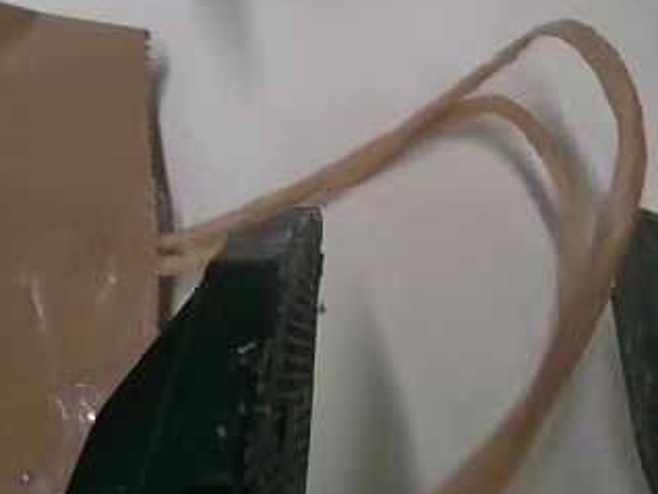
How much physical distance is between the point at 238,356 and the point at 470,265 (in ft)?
0.234

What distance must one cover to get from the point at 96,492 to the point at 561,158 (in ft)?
0.315

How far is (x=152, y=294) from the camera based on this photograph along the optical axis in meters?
0.151

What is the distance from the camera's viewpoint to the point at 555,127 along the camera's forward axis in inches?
5.46

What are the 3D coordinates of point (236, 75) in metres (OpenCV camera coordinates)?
(-0.020, -0.038, 0.178)

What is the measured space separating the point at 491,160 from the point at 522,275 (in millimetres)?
23

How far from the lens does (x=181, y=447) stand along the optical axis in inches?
2.63

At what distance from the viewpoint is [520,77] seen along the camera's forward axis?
0.480ft

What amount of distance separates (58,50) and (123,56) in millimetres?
14

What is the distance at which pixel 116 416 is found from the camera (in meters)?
0.072

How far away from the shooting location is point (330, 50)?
17.0 centimetres

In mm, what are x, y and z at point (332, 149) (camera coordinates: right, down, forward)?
(1, -19, 158)

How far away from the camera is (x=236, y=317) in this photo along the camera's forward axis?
7.7cm

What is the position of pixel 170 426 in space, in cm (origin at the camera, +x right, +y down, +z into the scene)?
(-1.2, 1.4, 6.8)

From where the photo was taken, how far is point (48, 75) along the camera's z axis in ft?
0.585

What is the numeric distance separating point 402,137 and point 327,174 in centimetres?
1.6

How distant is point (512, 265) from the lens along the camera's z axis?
0.437ft
